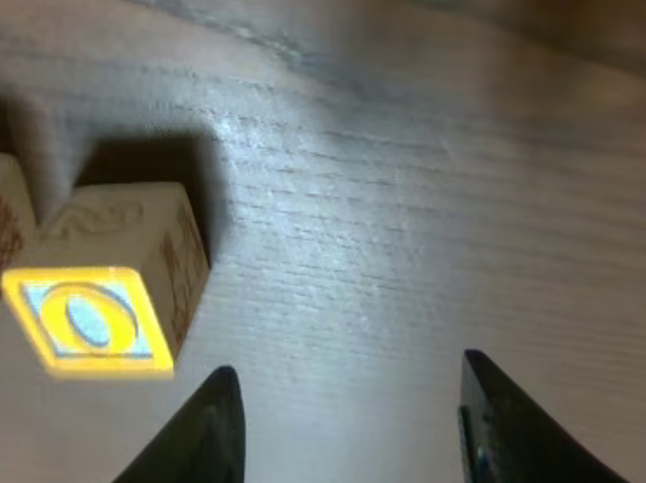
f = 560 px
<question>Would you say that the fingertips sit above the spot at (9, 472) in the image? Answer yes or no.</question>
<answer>Yes</answer>
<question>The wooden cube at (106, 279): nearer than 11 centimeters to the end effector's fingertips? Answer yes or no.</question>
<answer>Yes</answer>
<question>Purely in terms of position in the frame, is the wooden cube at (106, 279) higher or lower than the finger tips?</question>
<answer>Higher</answer>
